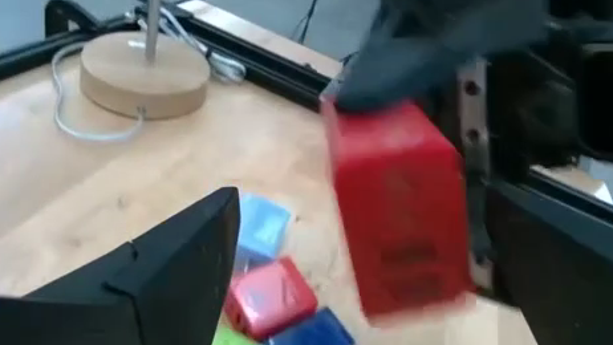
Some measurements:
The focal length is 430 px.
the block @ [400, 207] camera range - 9.6 centimetres
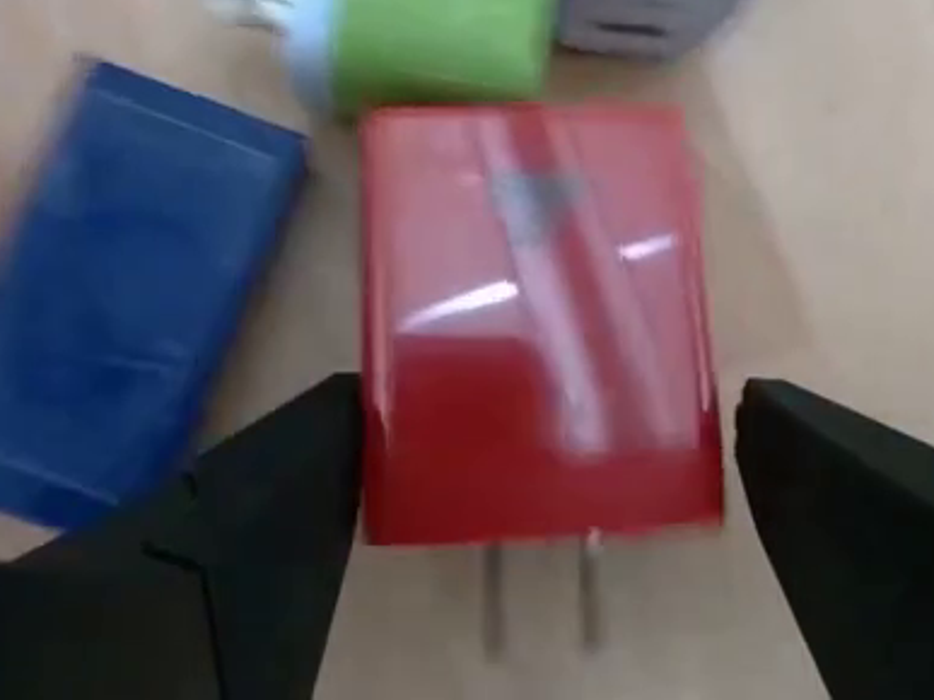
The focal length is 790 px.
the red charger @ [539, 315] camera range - 9.3 centimetres
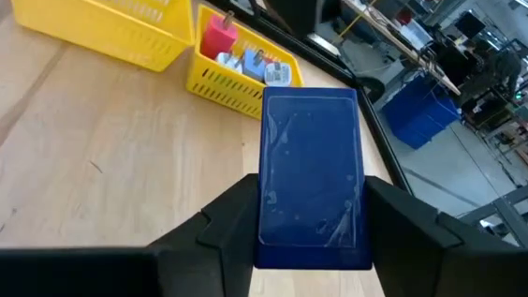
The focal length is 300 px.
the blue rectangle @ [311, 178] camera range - 9.4 centimetres
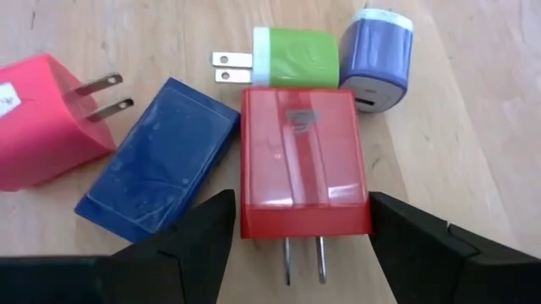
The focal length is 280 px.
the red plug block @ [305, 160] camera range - 9.3 centimetres
